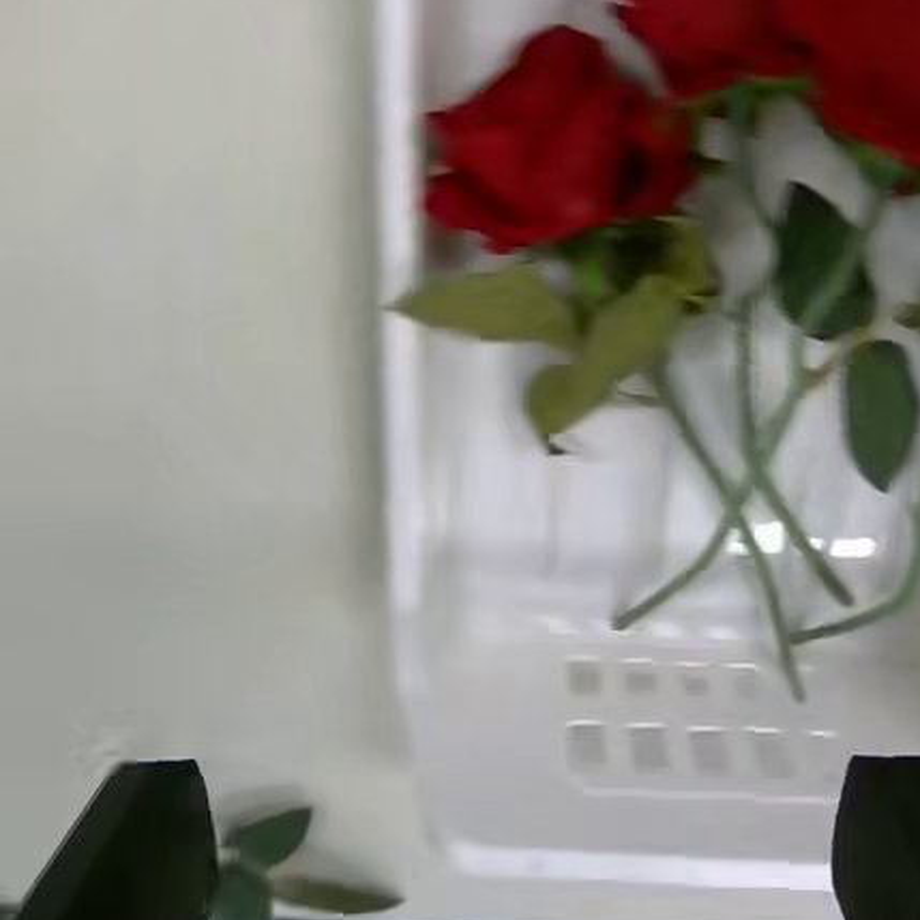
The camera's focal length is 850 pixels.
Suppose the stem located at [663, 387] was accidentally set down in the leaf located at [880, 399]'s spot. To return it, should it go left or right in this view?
left
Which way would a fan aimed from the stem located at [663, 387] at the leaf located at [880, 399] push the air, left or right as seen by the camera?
right
